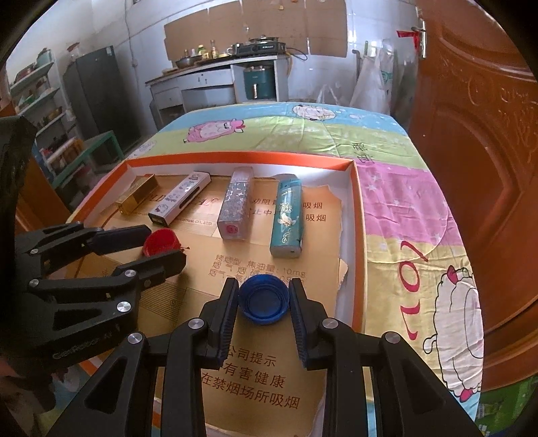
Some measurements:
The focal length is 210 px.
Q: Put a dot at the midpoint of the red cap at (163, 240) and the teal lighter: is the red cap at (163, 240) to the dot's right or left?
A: left
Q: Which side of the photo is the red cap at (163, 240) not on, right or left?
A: right
